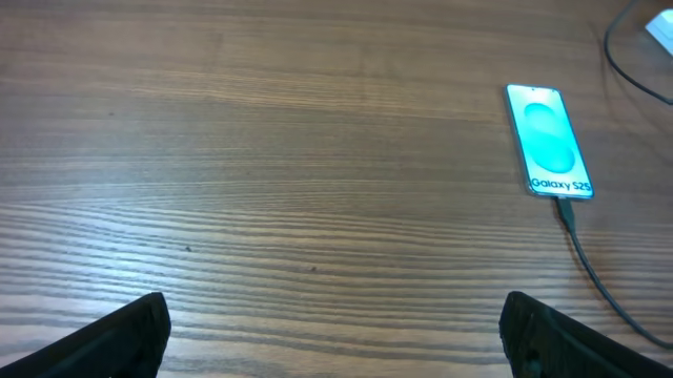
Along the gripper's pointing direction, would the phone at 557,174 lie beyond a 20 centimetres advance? yep
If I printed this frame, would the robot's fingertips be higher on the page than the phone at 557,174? nope
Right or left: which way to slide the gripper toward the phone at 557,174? right
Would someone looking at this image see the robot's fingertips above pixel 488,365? yep
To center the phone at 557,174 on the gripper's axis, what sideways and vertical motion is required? right by 23.1 centimetres, then down by 7.0 centimetres
